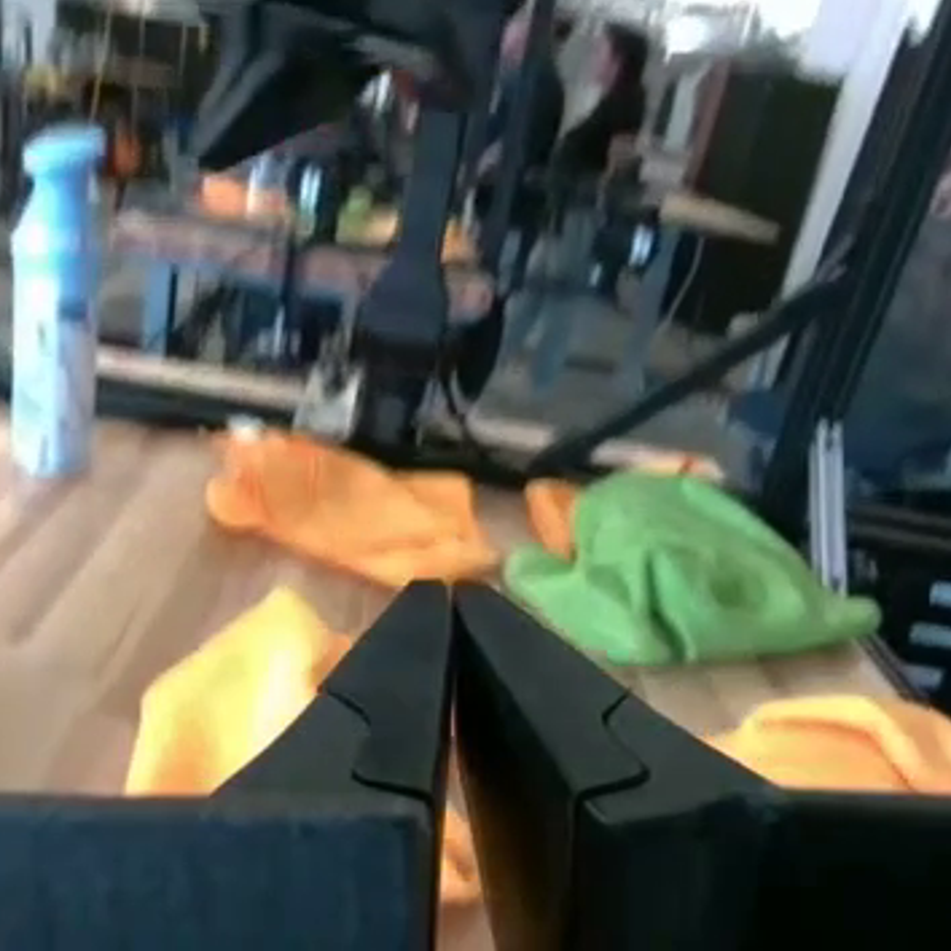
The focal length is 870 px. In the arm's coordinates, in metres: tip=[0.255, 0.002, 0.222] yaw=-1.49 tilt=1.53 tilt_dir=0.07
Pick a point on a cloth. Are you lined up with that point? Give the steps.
Cloth: at (850, 745)
Where the gripper would land if lowered straight down: below the image
Error right in the image ≈ 0.238 m
Error up in the image ≈ 0.228 m
Image right, in the arm's axes = (cos(yaw), sin(yaw)) = (cos(-1.49), sin(-1.49)) = (0.081, -0.997)
Image up, in the arm's axes = (-sin(yaw), cos(yaw)) = (0.997, 0.081)
Move = error right · image right + error up · image up = 0.238 · (0.081, -0.997) + 0.228 · (0.997, 0.081) = (0.247, -0.219) m
Goal = tip + move = (0.255, 0.002) + (0.247, -0.219) = (0.502, -0.217) m
Length of the move = √(0.247² + (-0.219)²) = 0.330 m
Lined up (within 0.02 m)? 0.330 ≥ 0.02, so no
